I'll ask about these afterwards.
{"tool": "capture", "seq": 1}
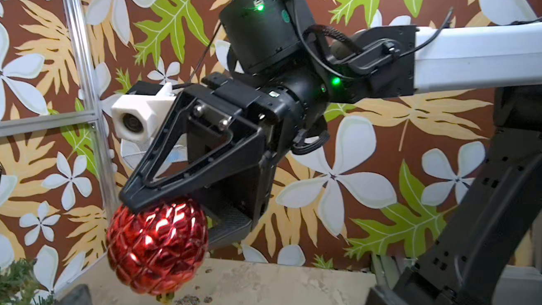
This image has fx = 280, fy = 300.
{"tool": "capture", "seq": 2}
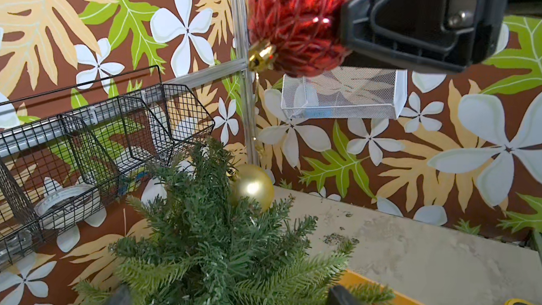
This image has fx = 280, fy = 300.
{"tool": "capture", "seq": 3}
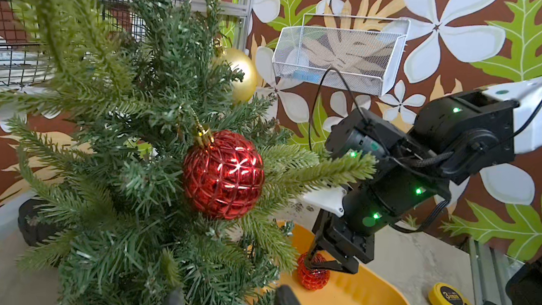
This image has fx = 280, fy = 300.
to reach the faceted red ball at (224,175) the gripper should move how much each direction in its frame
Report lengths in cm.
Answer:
left 0.3, up 0.0, forward 7.4
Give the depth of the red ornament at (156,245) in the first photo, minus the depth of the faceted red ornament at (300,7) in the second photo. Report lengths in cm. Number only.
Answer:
2.4
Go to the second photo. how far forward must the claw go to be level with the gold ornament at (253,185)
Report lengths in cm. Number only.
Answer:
17.9
